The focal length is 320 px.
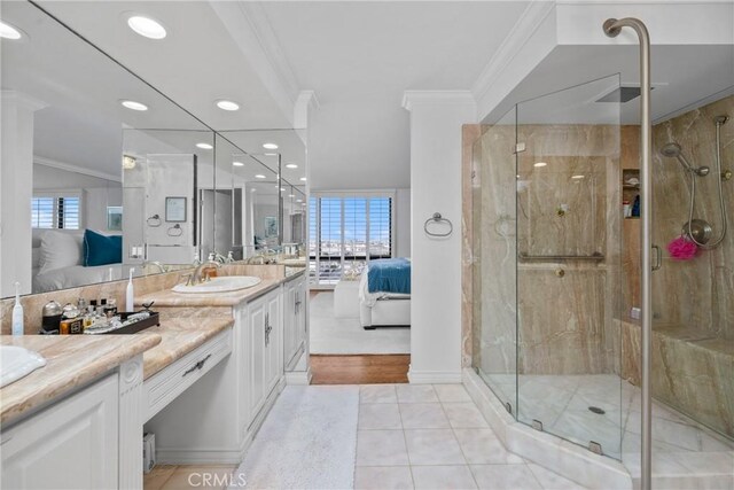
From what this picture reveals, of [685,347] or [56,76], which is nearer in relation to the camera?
[56,76]

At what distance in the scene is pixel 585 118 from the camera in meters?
2.19

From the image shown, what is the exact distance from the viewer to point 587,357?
2420 mm

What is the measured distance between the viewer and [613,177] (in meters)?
2.23

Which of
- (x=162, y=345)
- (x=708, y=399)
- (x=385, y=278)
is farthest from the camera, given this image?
(x=385, y=278)

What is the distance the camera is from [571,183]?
7.98 ft

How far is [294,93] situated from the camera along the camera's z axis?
248 centimetres

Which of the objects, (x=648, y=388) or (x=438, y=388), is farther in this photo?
(x=438, y=388)

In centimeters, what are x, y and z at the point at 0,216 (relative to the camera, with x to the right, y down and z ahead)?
(-128, -10, 110)

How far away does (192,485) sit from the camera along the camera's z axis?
61.3 inches

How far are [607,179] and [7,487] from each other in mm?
3088

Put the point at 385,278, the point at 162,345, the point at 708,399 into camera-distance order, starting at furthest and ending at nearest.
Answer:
the point at 385,278 → the point at 708,399 → the point at 162,345

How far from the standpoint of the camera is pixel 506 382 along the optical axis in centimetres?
224

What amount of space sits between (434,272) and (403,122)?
5.36 feet

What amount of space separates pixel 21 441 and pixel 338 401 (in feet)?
6.44

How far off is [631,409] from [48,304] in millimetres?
3151

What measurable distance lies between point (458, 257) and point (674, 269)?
1.69 metres

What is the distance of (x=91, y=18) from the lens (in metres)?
1.28

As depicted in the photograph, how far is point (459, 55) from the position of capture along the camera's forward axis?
2.12 m

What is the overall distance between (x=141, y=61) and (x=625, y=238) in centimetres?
364

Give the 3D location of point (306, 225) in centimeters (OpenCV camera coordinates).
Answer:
(-55, -18, 289)

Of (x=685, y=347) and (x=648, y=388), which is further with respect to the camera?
(x=685, y=347)

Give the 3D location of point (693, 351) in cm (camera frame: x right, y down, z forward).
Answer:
(210, 69, 203)
